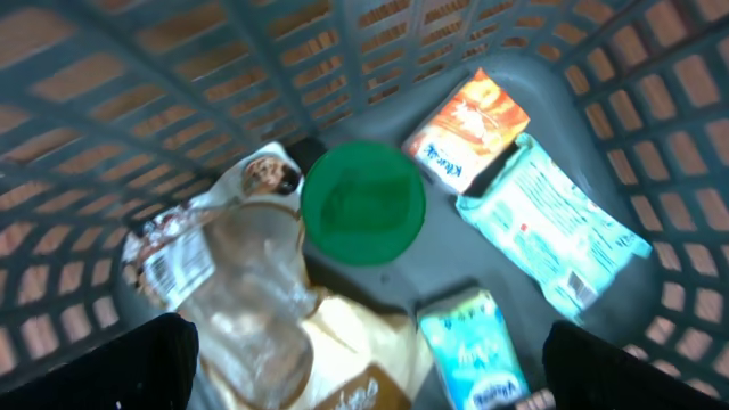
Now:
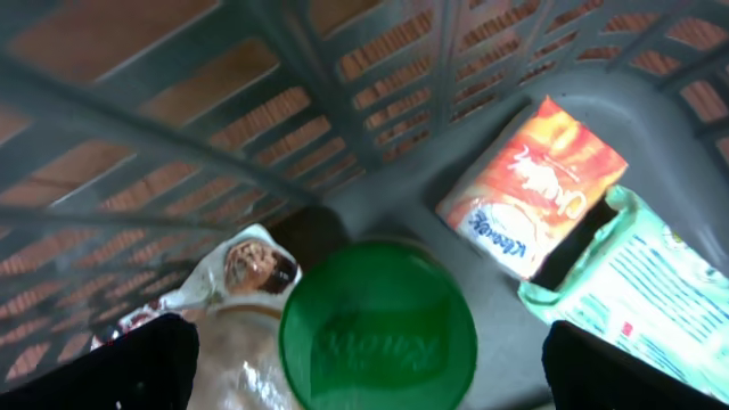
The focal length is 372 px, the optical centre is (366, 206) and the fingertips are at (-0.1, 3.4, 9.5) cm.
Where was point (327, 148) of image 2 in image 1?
[336, 82]
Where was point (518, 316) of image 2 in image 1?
[454, 226]
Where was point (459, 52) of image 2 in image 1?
[424, 25]
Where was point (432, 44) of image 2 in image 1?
[408, 16]
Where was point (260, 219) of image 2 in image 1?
[275, 139]
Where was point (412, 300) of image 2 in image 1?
[387, 175]
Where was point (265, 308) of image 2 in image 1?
[276, 204]
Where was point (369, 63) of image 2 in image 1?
[372, 21]
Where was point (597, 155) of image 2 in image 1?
[510, 110]
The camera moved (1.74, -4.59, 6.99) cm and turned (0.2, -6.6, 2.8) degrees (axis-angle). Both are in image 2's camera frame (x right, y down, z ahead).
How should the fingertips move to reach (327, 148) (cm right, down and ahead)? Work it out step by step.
Same point in image 1: (336, 82)
Lens distortion: small
With the camera's turn undone = (336, 82) rotated by (-0.2, 6.6, -2.8) degrees = (373, 84)
Disparity in y = 84 - 148 = -64 px
Pixels from centre = 84 - 206 = -122 px
Depth = (focal length * move down - pixels from centre * move ahead) / disparity = (372 * (-4.59) - (-122) * 6.99) / (-64) = (-1707.48 - (-852.78)) / (-64) = -854.7 / (-64) = 13.4 cm
Right of the camera = (x - centre x) * depth / focal length = (327 - 366) * 13.4 / 372 = -1.4 cm
Down from the camera = (y - centre y) * depth / focal length = (148 - 206) * 13.4 / 372 = -2.1 cm
Offset = (right, down, depth) - fingertips = (-1.4, -2.1, 13.4) - (-0.1, 3.4, 9.5) = (-1.3, -5.5, 3.9) cm
Between the fingers? no
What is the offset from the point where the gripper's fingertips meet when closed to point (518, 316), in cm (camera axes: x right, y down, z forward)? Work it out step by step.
Same point in image 1: (454, 226)
Lens distortion: small
With the camera's turn undone = (454, 226) rotated by (-0.2, 6.6, -2.8) degrees = (502, 222)
Disparity in y = 222 - 316 = -94 px
Pixels from centre = 222 - 206 = 16 px
Depth = (focal length * move down - pixels from centre * move ahead) / disparity = (372 * (-4.59) - 16 * 6.99) / (-94) = (-1707.48 - 111.84) / (-94) = -1819.32 / (-94) = 19.4 cm
Right of the camera = (x - centre x) * depth / focal length = (518 - 366) * 19.4 / 372 = 7.9 cm
Down from the camera = (y - centre y) * depth / focal length = (316 - 206) * 19.4 / 372 = 5.7 cm
Offset = (right, down, depth) - fingertips = (7.9, 5.7, 19.4) - (-0.1, 3.4, 9.5) = (8.0, 2.3, 9.9) cm
Between the fingers? no
